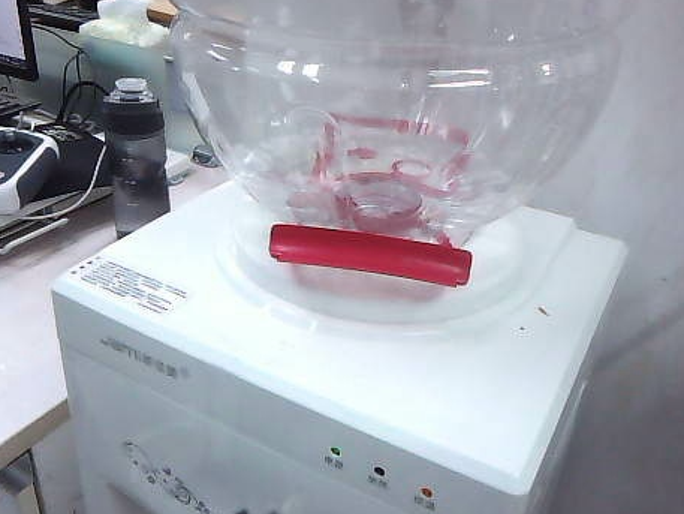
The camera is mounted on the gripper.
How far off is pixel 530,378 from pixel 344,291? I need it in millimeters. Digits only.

110

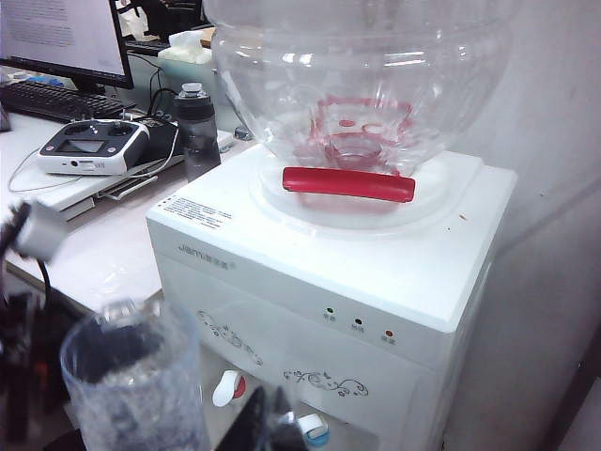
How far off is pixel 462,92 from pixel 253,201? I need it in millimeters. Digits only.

212

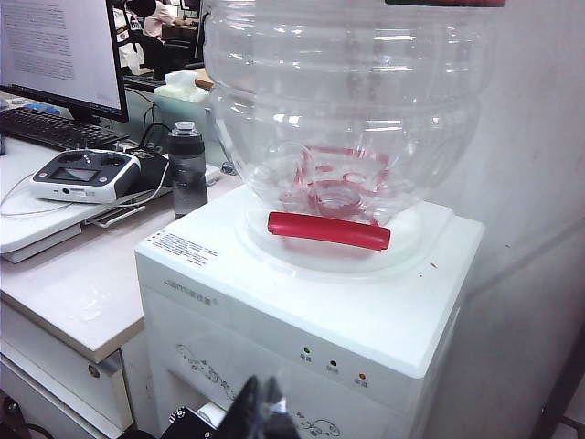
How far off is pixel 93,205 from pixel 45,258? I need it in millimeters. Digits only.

125

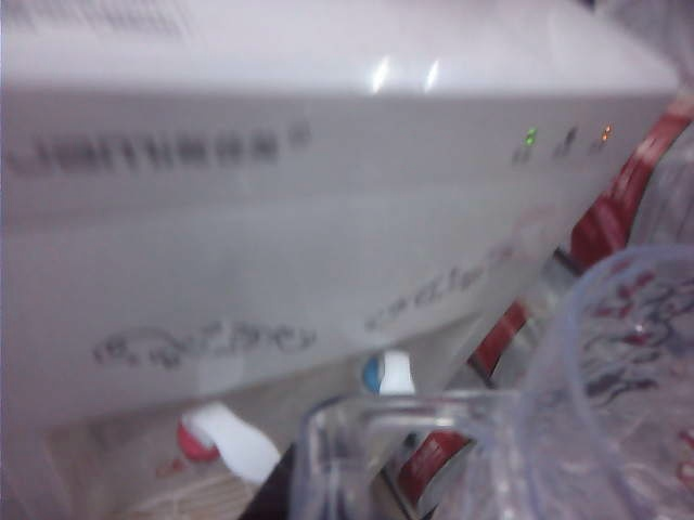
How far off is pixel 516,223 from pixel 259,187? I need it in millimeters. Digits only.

128

